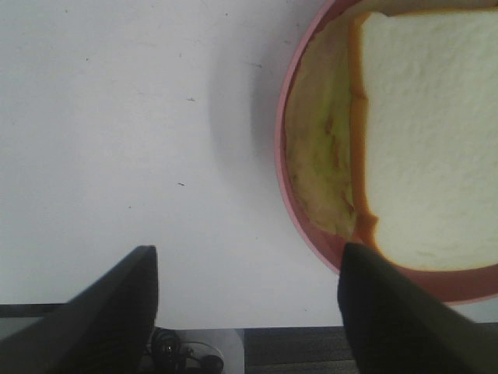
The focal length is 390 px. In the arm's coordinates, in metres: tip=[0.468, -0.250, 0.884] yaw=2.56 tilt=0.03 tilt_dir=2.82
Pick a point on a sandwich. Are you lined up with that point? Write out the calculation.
Sandwich: at (428, 132)
Going straight down, the gripper lands at: (238, 149)
Error right in the image ≈ 0.091 m
Error up in the image ≈ 0.024 m
Image right, in the arm's axes = (cos(yaw), sin(yaw)) = (cos(2.56), sin(2.56)) = (-0.836, 0.549)
Image up, in the arm's axes = (-sin(yaw), cos(yaw)) = (-0.549, -0.836)
Move = error right · image right + error up · image up = 0.091 · (-0.836, 0.549) + 0.024 · (-0.549, -0.836) = (-0.089, 0.030) m
Target = tip + move = (0.468, -0.250) + (-0.089, 0.030) = (0.379, -0.220) m
Length of the move = √((-0.089)² + 0.030²) = 0.094 m
Lined up (within 0.02 m)? 0.094 ≥ 0.02, so no
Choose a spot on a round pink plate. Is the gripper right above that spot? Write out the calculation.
Round pink plate: at (282, 164)
Going straight down, the gripper lands at: (238, 149)
Error right in the image ≈ 0.024 m
Error up in the image ≈ 0.000 m
Image right, in the arm's axes = (cos(yaw), sin(yaw)) = (cos(2.56), sin(2.56)) = (-0.836, 0.549)
Image up, in the arm's axes = (-sin(yaw), cos(yaw)) = (-0.549, -0.836)
Move = error right · image right + error up · image up = 0.024 · (-0.836, 0.549) + 0.000 · (-0.549, -0.836) = (-0.020, 0.013) m
Target = tip + move = (0.468, -0.250) + (-0.020, 0.013) = (0.448, -0.237) m
Length of the move = √((-0.020)² + 0.013²) = 0.024 m
Lined up (within 0.02 m)? 0.024 ≥ 0.02, so no
